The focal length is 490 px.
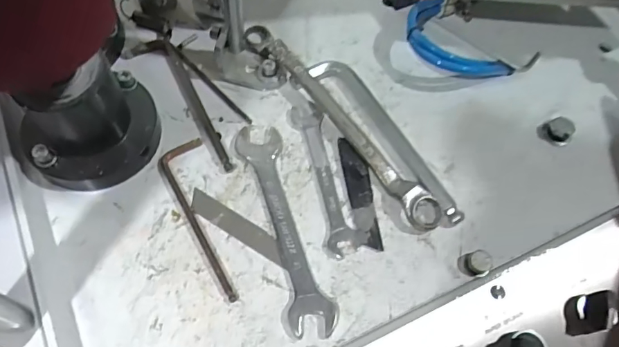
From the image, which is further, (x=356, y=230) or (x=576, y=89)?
(x=576, y=89)

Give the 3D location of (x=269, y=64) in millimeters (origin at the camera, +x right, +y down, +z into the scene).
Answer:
(-36, -98, 439)

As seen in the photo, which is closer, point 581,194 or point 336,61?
point 581,194

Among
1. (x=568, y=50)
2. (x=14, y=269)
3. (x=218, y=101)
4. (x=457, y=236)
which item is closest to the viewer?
(x=14, y=269)

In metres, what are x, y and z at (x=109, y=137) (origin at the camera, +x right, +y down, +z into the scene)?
(-0.161, -0.029, 0.393)

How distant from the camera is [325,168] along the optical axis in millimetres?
408

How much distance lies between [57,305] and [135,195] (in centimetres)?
9.7

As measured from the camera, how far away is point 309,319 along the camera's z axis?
1.172ft

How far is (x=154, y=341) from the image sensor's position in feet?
1.123

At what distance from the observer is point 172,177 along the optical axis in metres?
0.401

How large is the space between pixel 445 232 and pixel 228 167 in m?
0.184

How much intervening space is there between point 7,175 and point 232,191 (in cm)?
17.0

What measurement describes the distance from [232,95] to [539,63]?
0.294 metres

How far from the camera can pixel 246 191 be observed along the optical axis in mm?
400

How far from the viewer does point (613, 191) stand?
16.16 inches

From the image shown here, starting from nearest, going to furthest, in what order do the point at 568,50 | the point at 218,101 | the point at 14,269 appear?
the point at 14,269, the point at 218,101, the point at 568,50

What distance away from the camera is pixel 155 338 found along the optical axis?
1.127 ft

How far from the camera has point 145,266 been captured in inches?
14.47

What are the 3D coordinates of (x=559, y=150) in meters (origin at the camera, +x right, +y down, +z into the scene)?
(0.219, -0.020, 0.429)

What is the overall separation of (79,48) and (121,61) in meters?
0.172

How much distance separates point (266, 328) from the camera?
13.85 inches

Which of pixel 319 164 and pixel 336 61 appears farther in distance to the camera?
pixel 336 61

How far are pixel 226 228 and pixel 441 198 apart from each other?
0.174 m
